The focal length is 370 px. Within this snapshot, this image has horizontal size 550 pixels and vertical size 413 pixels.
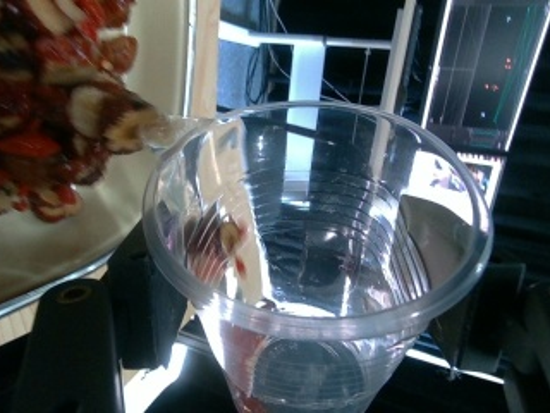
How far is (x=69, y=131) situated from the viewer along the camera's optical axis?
0.092 meters

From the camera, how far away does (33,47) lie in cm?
7.0

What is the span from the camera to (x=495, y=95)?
1629 millimetres

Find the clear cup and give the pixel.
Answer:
(323, 258)

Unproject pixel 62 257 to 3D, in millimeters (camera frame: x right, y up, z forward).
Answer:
(-68, -16, 116)

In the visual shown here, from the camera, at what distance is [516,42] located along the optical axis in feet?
5.039

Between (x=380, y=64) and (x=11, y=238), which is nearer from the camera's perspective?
(x=11, y=238)

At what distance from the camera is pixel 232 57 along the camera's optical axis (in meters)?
1.684

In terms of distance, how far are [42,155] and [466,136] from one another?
1.894m

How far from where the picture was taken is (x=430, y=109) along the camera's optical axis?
171.4cm

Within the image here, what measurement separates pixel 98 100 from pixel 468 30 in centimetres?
183.8

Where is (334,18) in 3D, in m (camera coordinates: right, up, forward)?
(0.300, 0.959, 1.910)

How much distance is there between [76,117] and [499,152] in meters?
1.945

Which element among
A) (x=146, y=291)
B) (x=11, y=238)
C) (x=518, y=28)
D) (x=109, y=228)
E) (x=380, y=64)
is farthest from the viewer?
(x=380, y=64)

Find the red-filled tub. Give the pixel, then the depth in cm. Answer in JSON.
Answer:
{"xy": [4, 172], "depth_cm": 8.8}

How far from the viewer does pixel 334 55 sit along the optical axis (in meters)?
1.903

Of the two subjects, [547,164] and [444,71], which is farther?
[547,164]

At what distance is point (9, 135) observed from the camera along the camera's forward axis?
0.275 ft

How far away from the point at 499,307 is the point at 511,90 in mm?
1874
